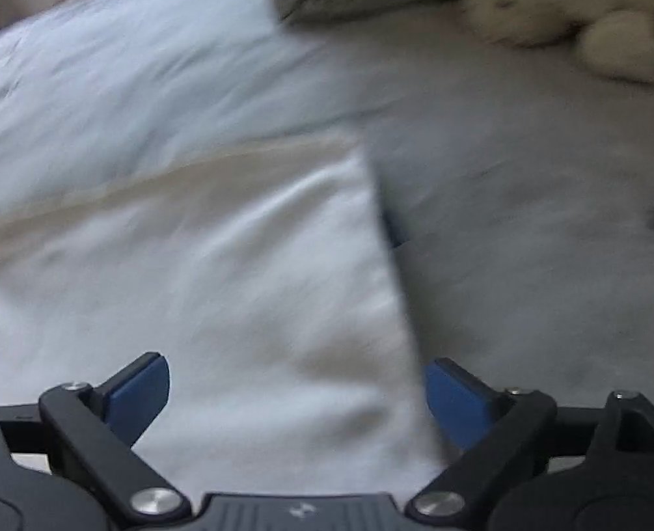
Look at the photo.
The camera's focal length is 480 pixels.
(1) what depth is the spot at pixel [180, 394] at
Use mm. Tell me briefly.
Solution: Somewhere near 196 mm.
(2) How far from the camera would you say the spot at pixel [371, 17] is, in mm? Tell me briefly.
Solution: Close to 466 mm.
(3) depth of the spot at pixel [261, 88] relative to the spot at pixel [601, 75], how much more
Use mm. Tell me briefly.
Solution: That's about 76 mm.
(4) Where along the depth axis is the spot at pixel [539, 325], counting from the camera, in mm? Tell me briefly.
Solution: Roughly 196 mm from the viewpoint.
(5) Distance from camera to the spot at pixel [354, 269]: does it exceed 310 mm?
Solution: no
